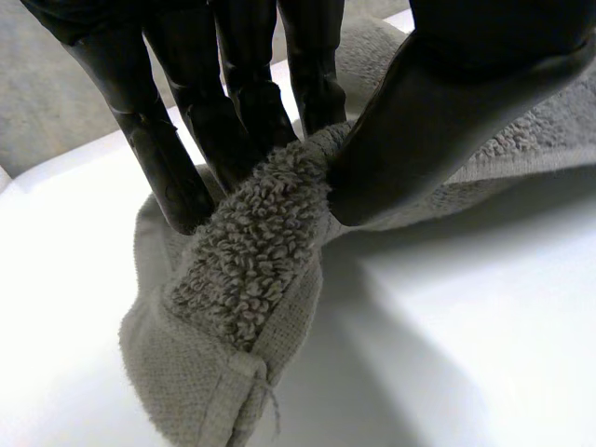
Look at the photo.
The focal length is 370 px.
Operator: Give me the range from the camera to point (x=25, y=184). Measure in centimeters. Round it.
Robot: ~53 cm
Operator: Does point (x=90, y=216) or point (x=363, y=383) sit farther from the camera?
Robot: point (x=90, y=216)
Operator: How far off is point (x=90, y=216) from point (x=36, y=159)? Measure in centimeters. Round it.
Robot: ~30 cm
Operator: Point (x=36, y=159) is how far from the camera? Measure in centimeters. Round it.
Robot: ~61 cm
